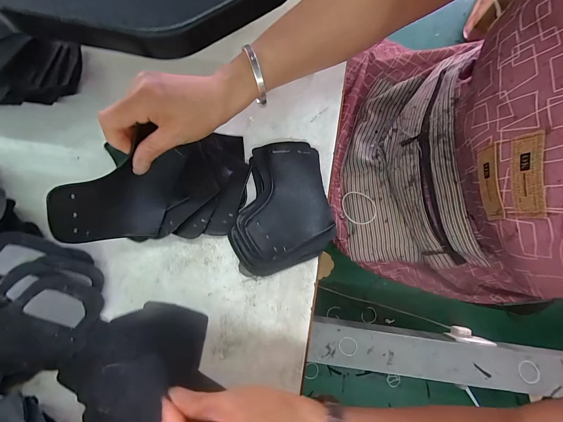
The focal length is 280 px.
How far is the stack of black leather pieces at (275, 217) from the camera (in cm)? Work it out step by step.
Endpoints: (281, 141), (281, 270)
Physical span ≈ 14.4 cm
Span in pixels = 270 − 141 = 129 px
Distance = focal length × physical span / span in pixels = 280 × 14.4 / 129 = 31.3 cm
